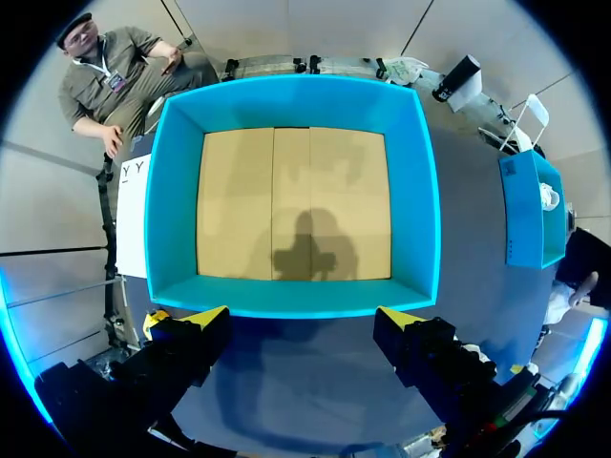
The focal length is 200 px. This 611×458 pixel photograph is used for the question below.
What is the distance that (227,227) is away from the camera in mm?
338

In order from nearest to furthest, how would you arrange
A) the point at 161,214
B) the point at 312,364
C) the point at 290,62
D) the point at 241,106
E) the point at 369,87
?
1. the point at 369,87
2. the point at 161,214
3. the point at 241,106
4. the point at 312,364
5. the point at 290,62

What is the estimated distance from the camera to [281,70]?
3.728 feet

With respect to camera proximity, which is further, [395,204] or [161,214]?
[395,204]

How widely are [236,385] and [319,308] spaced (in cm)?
33.8

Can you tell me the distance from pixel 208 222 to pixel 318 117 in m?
0.268

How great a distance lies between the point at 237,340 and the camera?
34.3cm

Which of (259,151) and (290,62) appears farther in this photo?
(290,62)

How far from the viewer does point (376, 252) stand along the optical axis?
33.9 cm

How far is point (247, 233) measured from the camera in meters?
0.338

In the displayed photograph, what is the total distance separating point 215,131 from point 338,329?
450 mm

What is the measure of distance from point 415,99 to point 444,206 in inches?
9.32

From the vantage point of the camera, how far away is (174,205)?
10.49 inches

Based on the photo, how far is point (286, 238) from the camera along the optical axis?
33.9 centimetres

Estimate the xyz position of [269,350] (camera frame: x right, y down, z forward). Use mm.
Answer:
(-66, 228, 344)

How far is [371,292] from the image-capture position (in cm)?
26.3

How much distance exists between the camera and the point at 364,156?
33.9 cm

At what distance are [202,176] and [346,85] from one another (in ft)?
0.953

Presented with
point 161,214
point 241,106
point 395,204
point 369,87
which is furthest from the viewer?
point 395,204

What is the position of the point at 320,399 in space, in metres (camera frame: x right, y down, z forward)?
(0.038, 0.377, 0.344)

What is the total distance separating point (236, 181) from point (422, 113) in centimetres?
32.1

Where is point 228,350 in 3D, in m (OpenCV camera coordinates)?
(-0.153, 0.239, 0.344)

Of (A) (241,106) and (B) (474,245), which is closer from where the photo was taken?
(A) (241,106)
